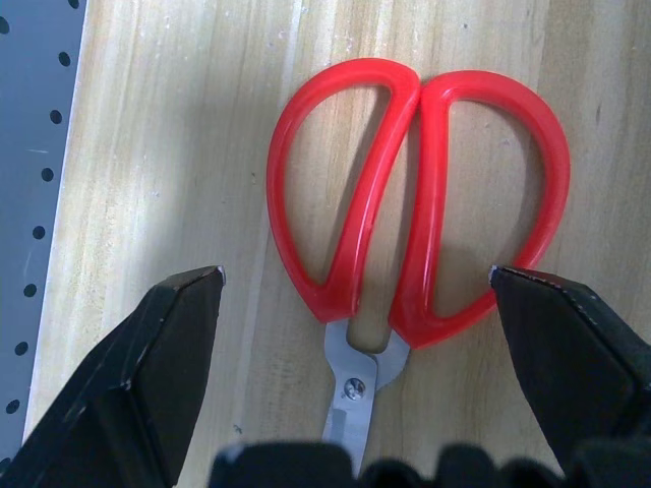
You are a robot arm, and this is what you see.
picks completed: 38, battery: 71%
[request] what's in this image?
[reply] A wrist or gripper camera view of a pair of scissors on a pale wooden surface, with dark gripper fingers at the edges and a grey perforated strip on the left.
[request] I'd like the distance from the camera to the handles seen at (431, 193).
[reply] Approximately 0.116 m.
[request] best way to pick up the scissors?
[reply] Grip the handles, avoid the blades.
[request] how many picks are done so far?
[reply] 38 picks have been completed.
[request] Work out how far point (141, 156) is from the camera's viewpoint.
[reply] Approximately 0.160 m.
